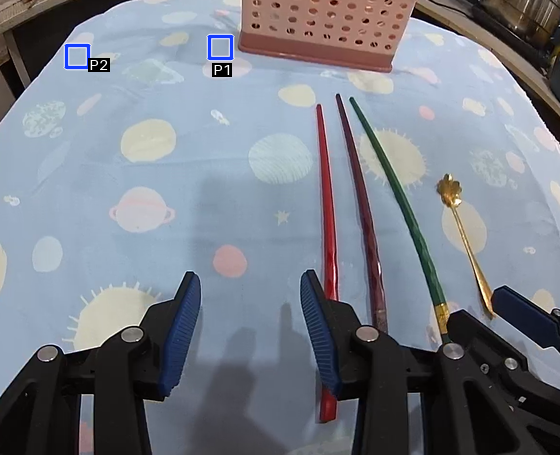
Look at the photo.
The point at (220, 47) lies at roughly 28.0 cm from the camera.
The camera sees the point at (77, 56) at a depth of 25.4 cm.
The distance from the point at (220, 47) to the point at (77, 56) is 18.2 cm.
